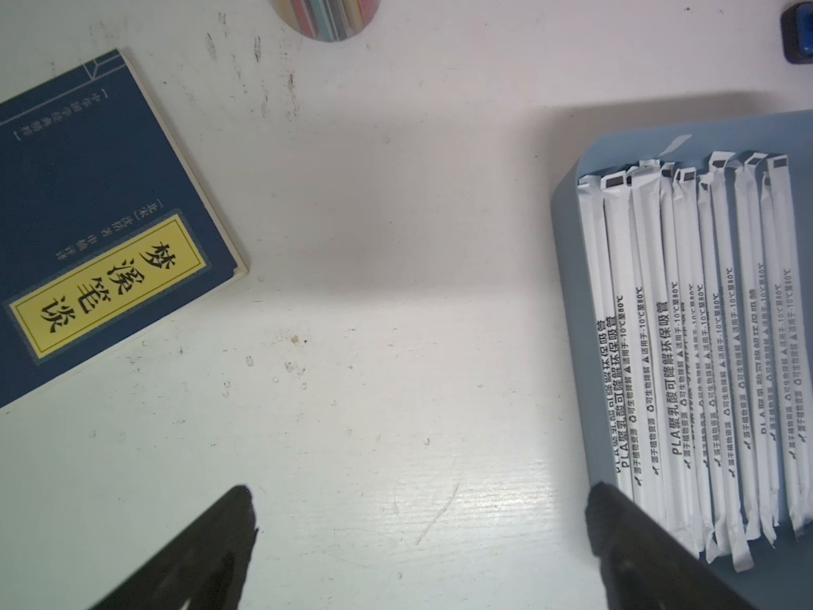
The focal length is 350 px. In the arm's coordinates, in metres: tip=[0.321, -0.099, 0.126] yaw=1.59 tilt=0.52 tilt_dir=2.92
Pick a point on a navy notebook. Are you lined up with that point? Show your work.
Navy notebook: at (82, 236)
Where the gripper would land: (405, 401)
Offset right in the picture ≈ -0.169 m
Offset up in the picture ≈ 0.088 m
Picture right, in the arm's axes = (cos(yaw), sin(yaw)) = (cos(1.59), sin(1.59)) = (-0.019, 1.000)
Picture up, in the arm's axes = (-sin(yaw), cos(yaw)) = (-1.000, -0.019)
Move = offset right * picture right + offset up * picture up = -0.169 * (-0.019, 1.000) + 0.088 * (-1.000, -0.019) = (-0.085, -0.171) m
Target = tip + move = (0.321, -0.099) + (-0.085, -0.171) = (0.236, -0.270) m
Length of the move = sqrt((-0.085)^2 + (-0.171)^2) = 0.191 m
Lined up (within 0.02 m)? 0.191 >= 0.02, so no
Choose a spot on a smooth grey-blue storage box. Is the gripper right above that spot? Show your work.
Smooth grey-blue storage box: at (810, 585)
Where the gripper would land: (405, 401)
Offset right in the picture ≈ 0.243 m
Offset up in the picture ≈ -0.106 m
Picture right, in the arm's axes = (cos(yaw), sin(yaw)) = (cos(1.59), sin(1.59)) = (-0.019, 1.000)
Picture up, in the arm's axes = (-sin(yaw), cos(yaw)) = (-1.000, -0.019)
Move = offset right * picture right + offset up * picture up = 0.243 * (-0.019, 1.000) + (-0.106) * (-1.000, -0.019) = (0.101, 0.245) m
Target = tip + move = (0.321, -0.099) + (0.101, 0.245) = (0.422, 0.146) m
Length of the move = sqrt(0.101^2 + 0.245^2) = 0.265 m
Lined up (within 0.02 m)? 0.265 >= 0.02, so no
